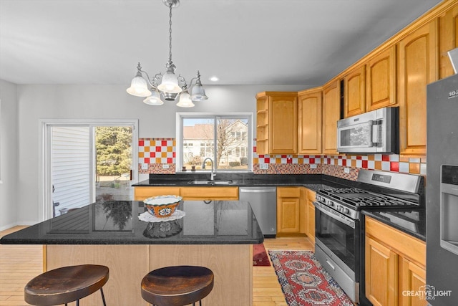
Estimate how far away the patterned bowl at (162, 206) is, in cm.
159.6
